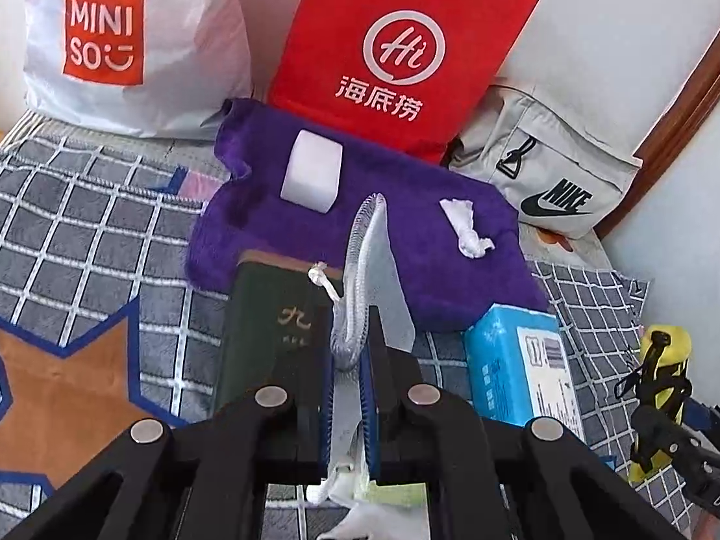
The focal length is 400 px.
Drawing a vertical divider line midway between the crumpled white tissue and the white sponge block near [312, 170], which side of it is the white sponge block near [312, 170] on, right or left?
a) left b) right
Answer:
a
Sliding the white sponge block near [312, 170] away from the crumpled white tissue? Push it right or left, as the camera sees it?
a) right b) left
Answer:
b
Switching sharp focus from the blue tissue pack to the crumpled white tissue, should the focus distance move farther or nearer?
a) nearer b) farther
Answer:
b
Consider two claims. First: the blue tissue pack is farther from the lens than the crumpled white tissue. Second: the crumpled white tissue is farther from the lens than the blue tissue pack. Which one is correct, the first claim or the second claim?
a) the second claim b) the first claim
Answer:
a
In a horizontally flipped print of this photo, which half, right or left, should you tell a friend to check for the blue tissue pack?
a) right b) left
Answer:
b
